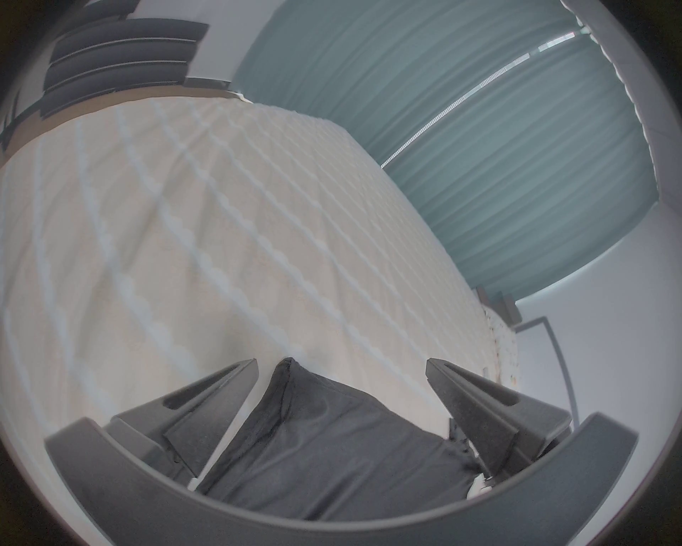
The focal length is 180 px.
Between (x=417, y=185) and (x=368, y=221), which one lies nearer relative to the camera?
(x=368, y=221)

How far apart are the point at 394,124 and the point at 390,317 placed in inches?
52.08

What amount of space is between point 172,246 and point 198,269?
1.50 inches

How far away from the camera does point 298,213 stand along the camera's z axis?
0.983 feet

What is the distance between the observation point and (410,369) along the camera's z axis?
0.992 feet

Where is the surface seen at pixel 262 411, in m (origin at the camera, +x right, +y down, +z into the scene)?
(-0.068, 0.121, 0.131)

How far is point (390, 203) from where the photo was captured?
0.695 m

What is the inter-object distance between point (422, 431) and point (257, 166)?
543mm

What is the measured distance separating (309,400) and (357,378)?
83 mm

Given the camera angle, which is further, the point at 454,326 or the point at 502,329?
the point at 502,329

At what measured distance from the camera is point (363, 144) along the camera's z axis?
1.179m

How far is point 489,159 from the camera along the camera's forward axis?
890 millimetres

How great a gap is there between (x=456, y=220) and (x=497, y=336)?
0.868 m

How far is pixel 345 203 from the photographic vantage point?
1.408 ft

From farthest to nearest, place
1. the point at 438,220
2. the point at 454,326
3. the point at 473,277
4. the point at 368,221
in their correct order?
1. the point at 473,277
2. the point at 438,220
3. the point at 454,326
4. the point at 368,221

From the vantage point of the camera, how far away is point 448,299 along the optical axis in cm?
64.4

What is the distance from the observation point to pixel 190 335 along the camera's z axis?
5.10 inches

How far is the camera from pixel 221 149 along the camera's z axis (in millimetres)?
245

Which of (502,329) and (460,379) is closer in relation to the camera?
(460,379)

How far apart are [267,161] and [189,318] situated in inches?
12.29

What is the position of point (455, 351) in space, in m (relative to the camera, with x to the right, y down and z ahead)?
(0.349, 0.238, 0.478)

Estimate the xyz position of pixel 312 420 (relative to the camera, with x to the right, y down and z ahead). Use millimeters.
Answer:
(-27, 144, 150)

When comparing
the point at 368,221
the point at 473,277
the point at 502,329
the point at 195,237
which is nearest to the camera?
the point at 195,237
